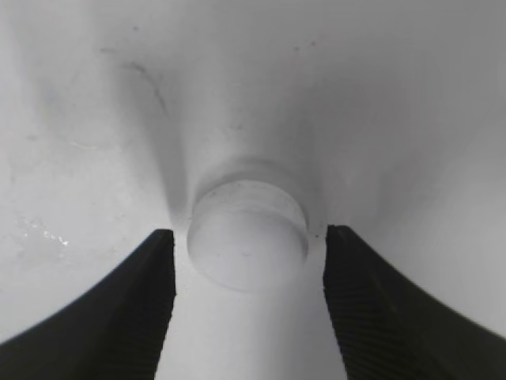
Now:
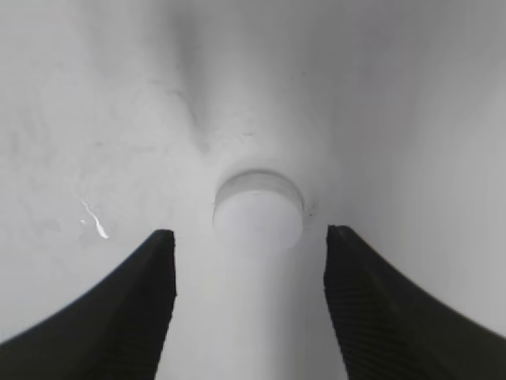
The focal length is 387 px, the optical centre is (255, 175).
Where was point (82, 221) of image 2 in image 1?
[20, 236]
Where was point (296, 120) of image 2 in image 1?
[300, 110]
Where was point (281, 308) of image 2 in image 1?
[275, 346]
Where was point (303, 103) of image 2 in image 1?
[310, 86]
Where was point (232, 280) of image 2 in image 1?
[215, 312]
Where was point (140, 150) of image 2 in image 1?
[89, 146]
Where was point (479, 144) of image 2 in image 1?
out of view
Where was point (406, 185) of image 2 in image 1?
[443, 200]
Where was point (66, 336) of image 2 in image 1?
on the gripper
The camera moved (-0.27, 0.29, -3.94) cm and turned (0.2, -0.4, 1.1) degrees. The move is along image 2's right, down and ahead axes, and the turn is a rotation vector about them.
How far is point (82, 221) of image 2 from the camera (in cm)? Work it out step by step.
Match in image 1: (20, 236)
Lens distortion: small
Corrected for the turn = (20, 236) rotated by (-0.2, 0.4, -1.1) degrees = (25, 242)
Disparity in x = 25 − 82 = -57 px
Pixels from centre = 25 − 255 = -230 px
Depth = (focal length × move right − pixels from centre × move ahead) / disparity = (387 × (-0.27) − (-230) × (-3.94)) / (-57) = (-104.49 − 906.2) / (-57) = -1010.69 / (-57) = 17.7 cm
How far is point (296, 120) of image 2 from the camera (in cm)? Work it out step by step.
Match in image 1: (300, 110)
Lens distortion: small
Corrected for the turn = (300, 110) rotated by (-0.2, 0.4, -1.1) degrees = (301, 110)
Disparity in y = 110 − 120 = -10 px
Pixels from centre = 110 − 175 = -65 px
Depth = (focal length × move down − pixels from centre × move ahead) / disparity = (387 × 0.29 − (-65) × (-3.94)) / (-10) = (112.23 − 256.1) / (-10) = -143.87 / (-10) = 14.4 cm
